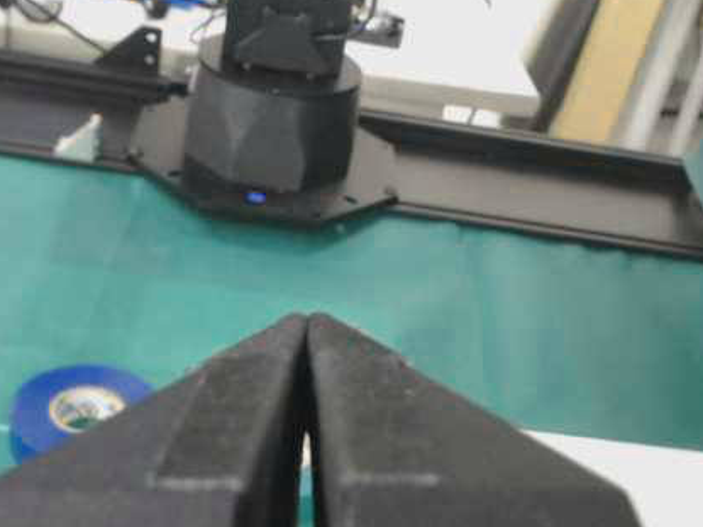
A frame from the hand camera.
How far does point [232, 255] lie from the point of view of this shot? I need it in centimetres. Roughly is fine. Just the number.
=> 73
Compute the depth of point [456, 451] in camera coordinates. I need it in centimetres. Roughly is fine. Just the number.
=> 10
Distance, point [232, 255] to point [253, 9]? I need it in centimetres. Roughly is fine. Just the number.
=> 16
If you measured straight from point [373, 400] to point [456, 451] with a ruler, what would you get? I need it in centimetres. Roughly is fine. Just the number.
=> 2
i need the depth for point [253, 9]
I need it in centimetres. Roughly is fine. Just the number.
=> 72
